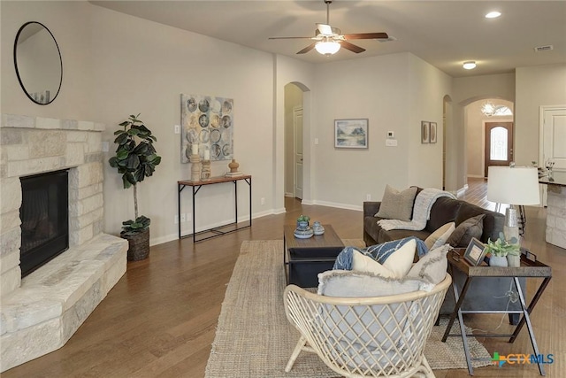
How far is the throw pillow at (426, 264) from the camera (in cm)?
198.8
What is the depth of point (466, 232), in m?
2.98
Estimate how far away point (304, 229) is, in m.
3.89
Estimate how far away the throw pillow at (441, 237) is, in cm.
305.9
